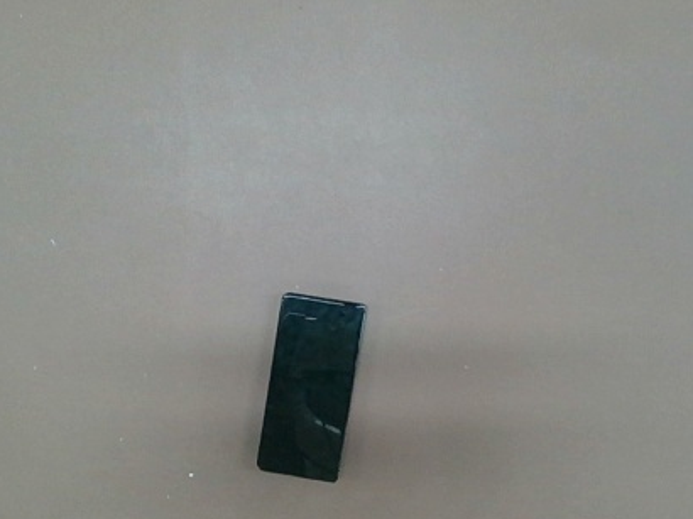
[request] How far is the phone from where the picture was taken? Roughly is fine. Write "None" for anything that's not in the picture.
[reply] I'd estimate 55 centimeters.
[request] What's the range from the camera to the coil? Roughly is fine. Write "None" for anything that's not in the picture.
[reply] None
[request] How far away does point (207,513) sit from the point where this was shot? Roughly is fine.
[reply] I'd say 56 centimeters.
